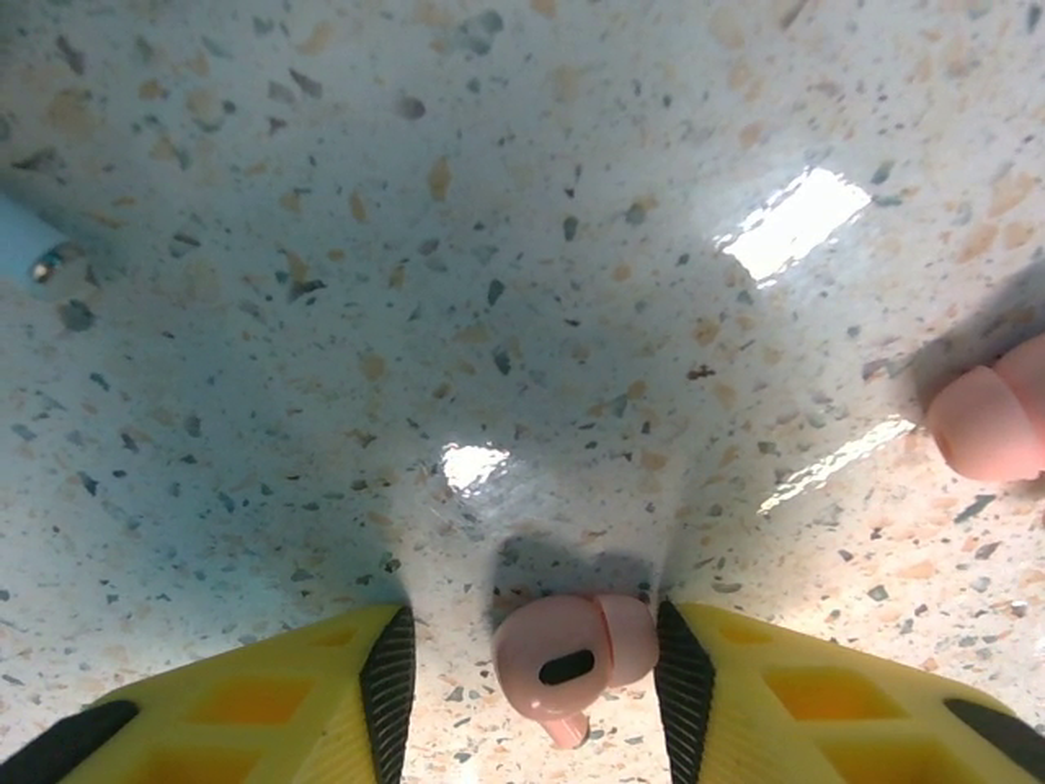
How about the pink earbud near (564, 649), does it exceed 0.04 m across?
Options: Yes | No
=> No
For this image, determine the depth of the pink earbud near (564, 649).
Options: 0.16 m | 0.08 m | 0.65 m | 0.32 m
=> 0.08 m
